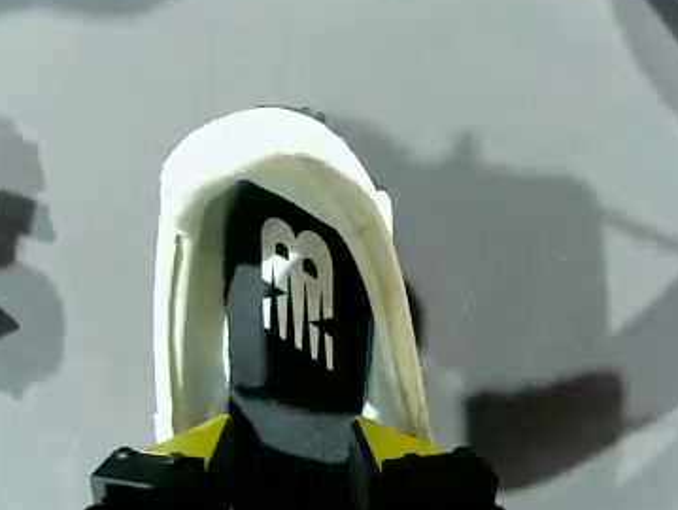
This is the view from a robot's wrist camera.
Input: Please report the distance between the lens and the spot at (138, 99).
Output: 0.191 meters
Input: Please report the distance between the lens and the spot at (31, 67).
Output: 0.186 meters
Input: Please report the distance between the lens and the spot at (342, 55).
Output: 0.196 meters
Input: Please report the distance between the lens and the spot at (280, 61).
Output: 0.194 meters
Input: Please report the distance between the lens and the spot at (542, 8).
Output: 0.201 meters
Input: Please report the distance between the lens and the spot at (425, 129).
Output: 0.198 meters
